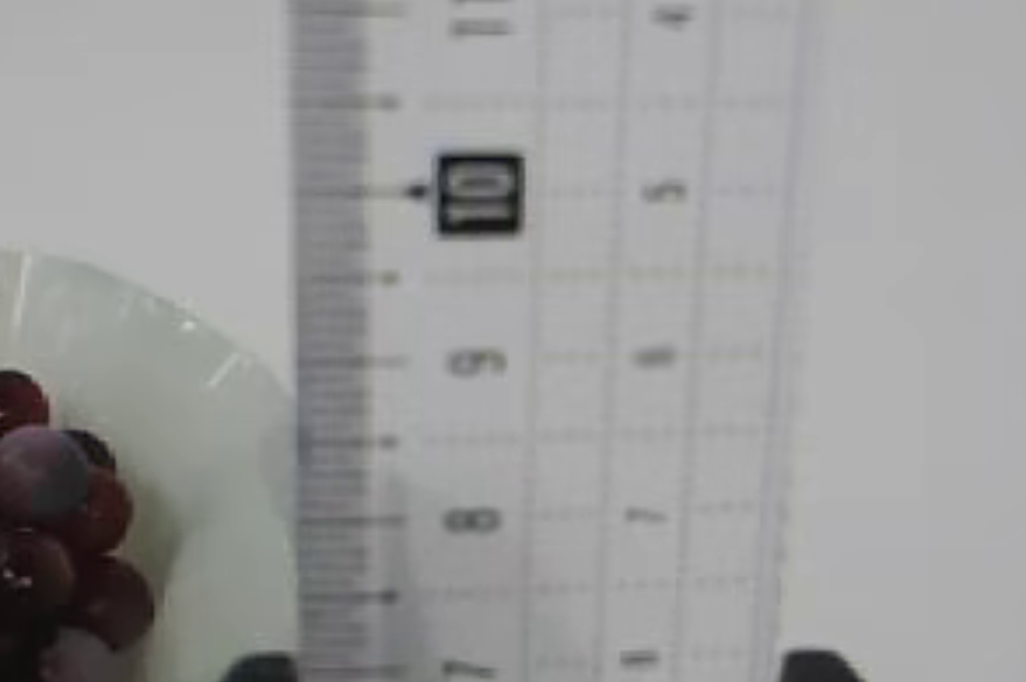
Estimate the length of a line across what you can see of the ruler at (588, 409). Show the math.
Physical size ~ 2.9 cm
Endpoints: (302, 409), (786, 409)
Apparent size = 786 - 302 = 484 px
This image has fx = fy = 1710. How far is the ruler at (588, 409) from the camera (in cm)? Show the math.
Depth = focal length * physical size / apparent size = 1710 * 2.9 / 484 = 10.2 cm
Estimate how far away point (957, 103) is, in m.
0.524
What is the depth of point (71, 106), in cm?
55.9
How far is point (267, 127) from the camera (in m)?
0.540
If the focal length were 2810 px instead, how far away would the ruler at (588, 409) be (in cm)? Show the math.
Depth = focal length * physical size / apparent size = 2810 * 2.9 / 484 = 16.8 cm
